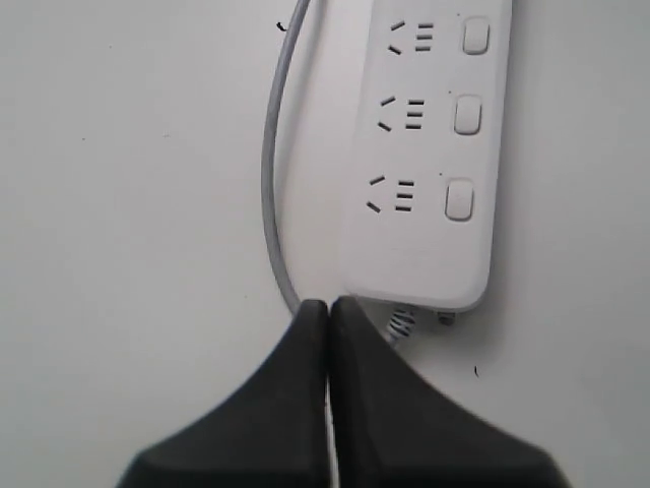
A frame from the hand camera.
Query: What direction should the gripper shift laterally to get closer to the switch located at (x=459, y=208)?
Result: Right.
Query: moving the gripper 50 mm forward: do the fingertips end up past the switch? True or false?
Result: False.
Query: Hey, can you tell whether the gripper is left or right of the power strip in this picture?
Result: Left.
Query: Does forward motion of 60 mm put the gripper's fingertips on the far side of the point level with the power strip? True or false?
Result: False.
